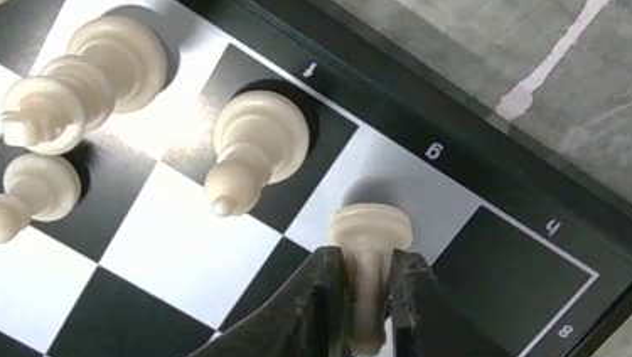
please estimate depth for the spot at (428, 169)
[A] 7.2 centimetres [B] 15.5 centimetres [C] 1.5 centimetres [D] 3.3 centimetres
[B] 15.5 centimetres
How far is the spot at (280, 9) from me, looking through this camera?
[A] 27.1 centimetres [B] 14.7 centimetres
[B] 14.7 centimetres
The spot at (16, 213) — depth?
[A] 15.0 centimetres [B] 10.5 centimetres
[A] 15.0 centimetres
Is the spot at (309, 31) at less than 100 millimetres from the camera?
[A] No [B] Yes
[A] No
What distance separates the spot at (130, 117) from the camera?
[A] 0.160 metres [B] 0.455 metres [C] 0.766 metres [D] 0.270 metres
[A] 0.160 metres
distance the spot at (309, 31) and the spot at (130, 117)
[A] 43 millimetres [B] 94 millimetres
[A] 43 millimetres
